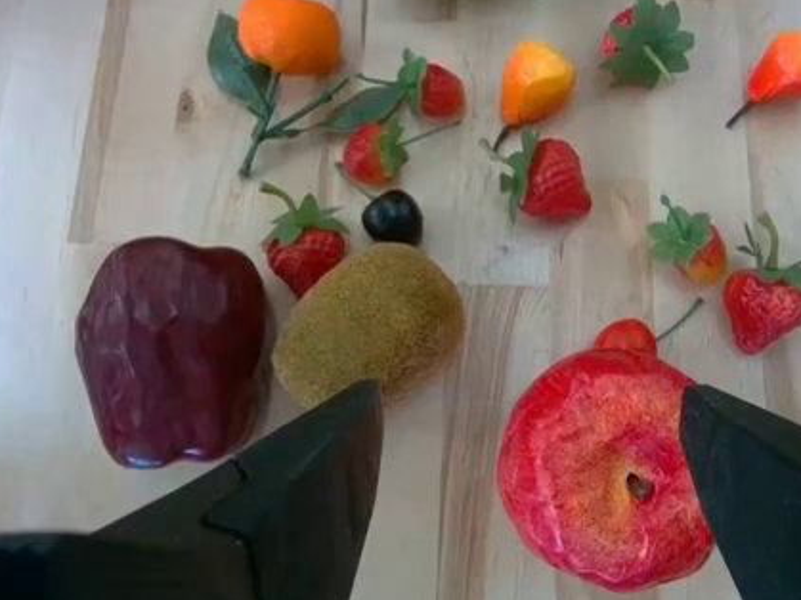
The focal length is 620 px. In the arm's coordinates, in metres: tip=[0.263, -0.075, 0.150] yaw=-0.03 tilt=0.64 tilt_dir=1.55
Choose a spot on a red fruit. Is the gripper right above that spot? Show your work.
Red fruit: at (304, 243)
Where the gripper would land: (514, 441)
Error right in the picture ≈ -0.080 m
Error up in the picture ≈ 0.079 m
Picture right, in the arm's axes = (cos(yaw), sin(yaw)) = (cos(-0.03), sin(-0.03)) = (1.000, -0.030)
Picture up, in the arm's axes = (-sin(yaw), cos(yaw)) = (0.030, 1.000)
Move = error right × picture right + error up × picture up = -0.080 × (1.000, -0.030) + 0.079 × (0.030, 1.000) = (-0.078, 0.081) m
New position = tip + move = (0.263, -0.075) + (-0.078, 0.081) = (0.185, 0.006) m
Distance to move = √((-0.078)² + 0.081²) = 0.112 m
Lined up (within 0.02 m)? 0.112 ≥ 0.02, so no
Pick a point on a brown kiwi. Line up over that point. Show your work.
Brown kiwi: at (377, 320)
Where the gripper would land: (514, 441)
Error right in the picture ≈ -0.046 m
Error up in the picture ≈ 0.041 m
Picture right, in the arm's axes = (cos(yaw), sin(yaw)) = (cos(-0.03), sin(-0.03)) = (1.000, -0.030)
Picture up, in the arm's axes = (-sin(yaw), cos(yaw)) = (0.030, 1.000)
Move = error right × picture right + error up × picture up = -0.046 × (1.000, -0.030) + 0.041 × (0.030, 1.000) = (-0.045, 0.042) m
New position = tip + move = (0.263, -0.075) + (-0.045, 0.042) = (0.218, -0.033) m
Distance to move = √((-0.045)² + 0.042²) = 0.062 m
Lined up already (within 0.02 m)? 0.062 ≥ 0.02, so no
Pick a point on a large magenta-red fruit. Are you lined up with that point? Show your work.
Large magenta-red fruit: at (173, 320)
Where the gripper would land: (514, 441)
Error right in the picture ≈ -0.115 m
Error up in the picture ≈ 0.041 m
Picture right, in the arm's axes = (cos(yaw), sin(yaw)) = (cos(-0.03), sin(-0.03)) = (1.000, -0.030)
Picture up, in the arm's axes = (-sin(yaw), cos(yaw)) = (0.030, 1.000)
Move = error right × picture right + error up × picture up = -0.115 × (1.000, -0.030) + 0.041 × (0.030, 1.000) = (-0.114, 0.044) m
New position = tip + move = (0.263, -0.075) + (-0.114, 0.044) = (0.149, -0.031) m
Distance to move = √((-0.114)² + 0.044²) = 0.122 m
Lined up (within 0.02 m)? 0.122 ≥ 0.02, so no
